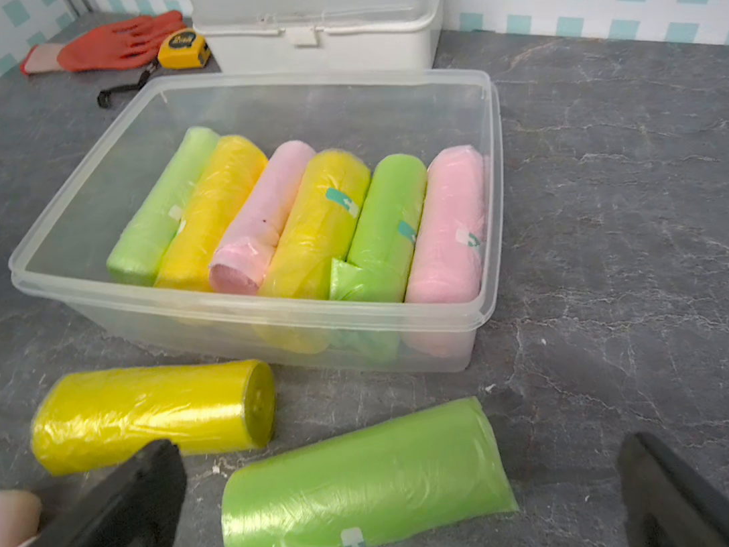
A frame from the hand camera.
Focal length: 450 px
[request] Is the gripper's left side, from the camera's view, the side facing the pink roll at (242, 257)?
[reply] Yes.
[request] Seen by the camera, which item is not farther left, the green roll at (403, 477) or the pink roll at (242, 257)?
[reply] The green roll.
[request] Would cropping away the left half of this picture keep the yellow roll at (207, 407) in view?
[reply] No.
